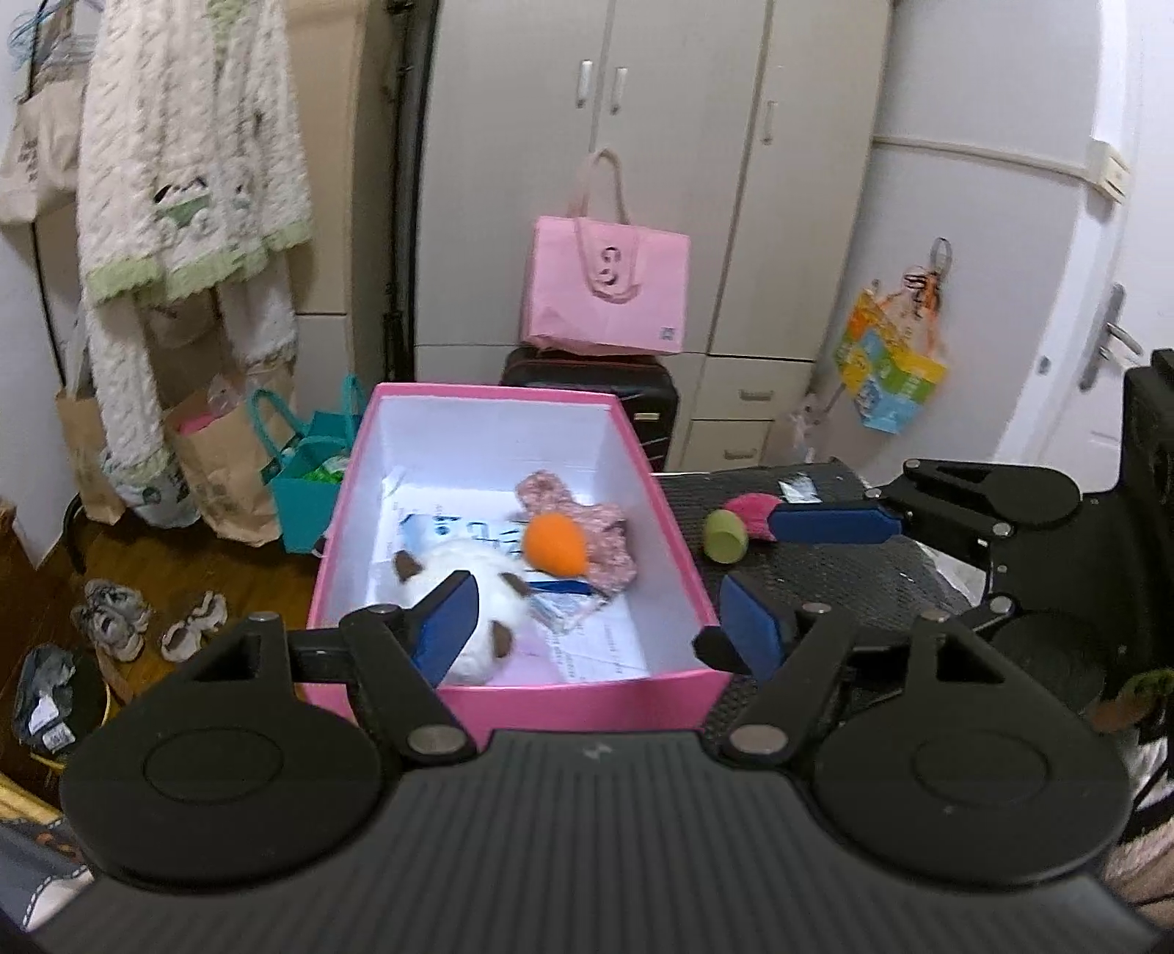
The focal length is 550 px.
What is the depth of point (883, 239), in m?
1.12
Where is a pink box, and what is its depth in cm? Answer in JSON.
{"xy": [434, 445], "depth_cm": 46.6}
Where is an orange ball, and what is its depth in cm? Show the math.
Location: (552, 541)
Edge pixels: (522, 544), (586, 544)
Apparent size = 586 - 522 = 64 px
True size ≈ 4.3 cm
Distance = focal length × true size / apparent size = 550 × 4.3 / 64 = 37.0 cm
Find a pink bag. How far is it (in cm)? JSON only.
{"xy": [609, 286], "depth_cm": 104.5}
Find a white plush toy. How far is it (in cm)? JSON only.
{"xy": [503, 591], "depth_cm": 28.0}
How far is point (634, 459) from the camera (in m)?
0.41
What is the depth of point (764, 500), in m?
0.50
